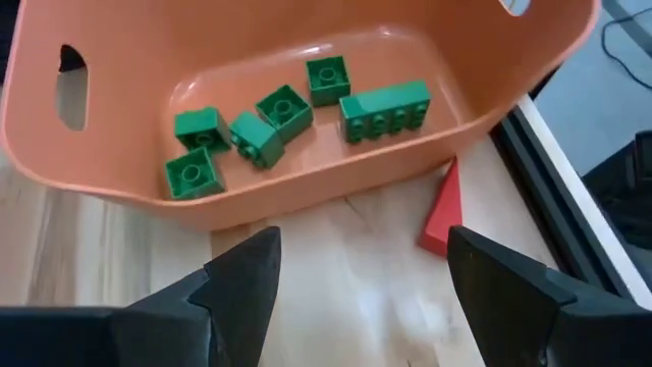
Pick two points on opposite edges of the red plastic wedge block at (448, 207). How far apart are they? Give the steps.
True span ~ 1.8 cm
Edge pixels: (434, 201), (462, 213)
Span in pixels = sqrt((462 - 434)**2 + (213 - 201)**2) = 30 px
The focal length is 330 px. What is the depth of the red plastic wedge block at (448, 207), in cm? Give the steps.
Depth = focal length * true span / span in pixels = 330 * 1.8 / 30 = 19.8 cm
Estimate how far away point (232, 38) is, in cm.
27.8
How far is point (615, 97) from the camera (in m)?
1.275
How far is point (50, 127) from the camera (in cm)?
16.1
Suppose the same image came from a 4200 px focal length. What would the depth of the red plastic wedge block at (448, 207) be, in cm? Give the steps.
Depth = focal length * true span / span in pixels = 4200 * 1.8 / 30 = 252.0 cm
